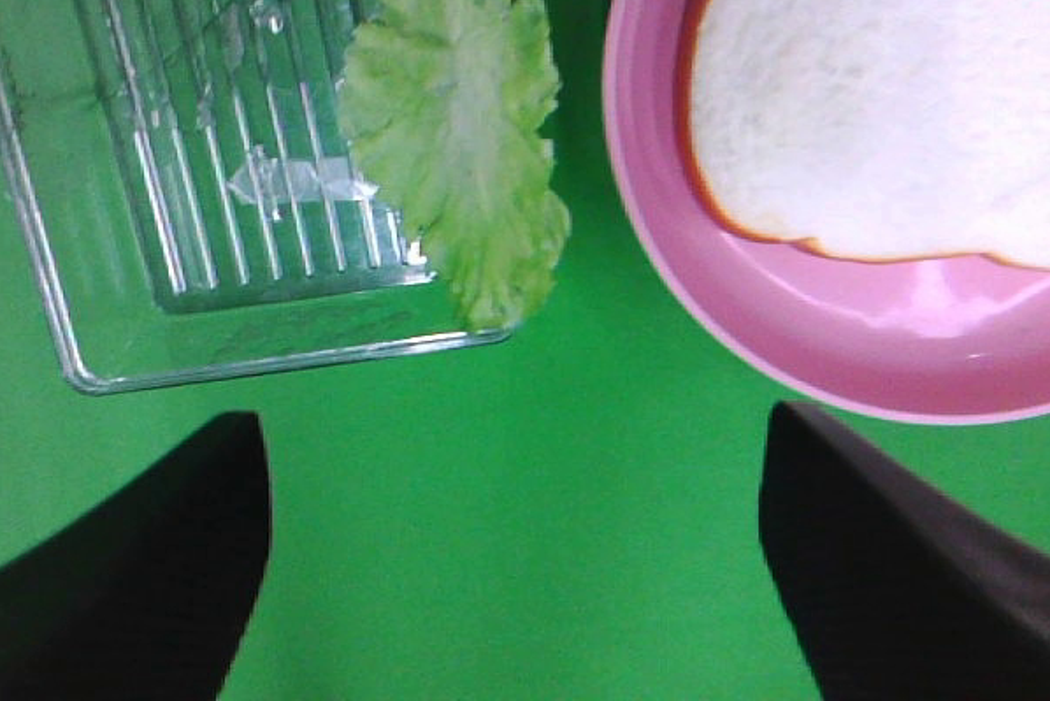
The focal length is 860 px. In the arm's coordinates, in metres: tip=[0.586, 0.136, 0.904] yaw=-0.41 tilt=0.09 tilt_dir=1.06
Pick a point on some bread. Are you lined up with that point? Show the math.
Bread: at (880, 64)
Going straight down, the gripper lands at: (501, 251)
Gap right in the image: about 0.106 m
Gap up in the image: about 0.046 m
Image right, in the arm's axes = (cos(yaw), sin(yaw)) = (cos(-0.41), sin(-0.41)) = (0.917, -0.399)
Image up, in the arm's axes = (-sin(yaw), cos(yaw)) = (0.399, 0.917)
Move = gap right * image right + gap up * image up = 0.106 * (0.917, -0.399) + 0.046 * (0.399, 0.917) = (0.116, 0.000) m
Goal = tip + move = (0.586, 0.136) + (0.116, 0.000) = (0.702, 0.136) m
Distance to move = sqrt(0.116^2 + 0.000^2) = 0.116 m
Lined up (within 0.02 m)? 0.116 >= 0.02, so no
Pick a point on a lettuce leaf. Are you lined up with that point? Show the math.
Lettuce leaf: at (452, 78)
Going straight down, the gripper lands at: (501, 251)
Gap right in the image: about -0.014 m
Gap up in the image: about 0.041 m
Image right, in the arm's axes = (cos(yaw), sin(yaw)) = (cos(-0.41), sin(-0.41)) = (0.917, -0.399)
Image up, in the arm's axes = (-sin(yaw), cos(yaw)) = (0.399, 0.917)
Move = gap right * image right + gap up * image up = -0.014 * (0.917, -0.399) + 0.041 * (0.399, 0.917) = (0.004, 0.043) m
Goal = tip + move = (0.586, 0.136) + (0.004, 0.043) = (0.590, 0.179) m
Distance to move = sqrt(0.004^2 + 0.043^2) = 0.043 m
Lined up (within 0.02 m)? 0.043 >= 0.02, so no
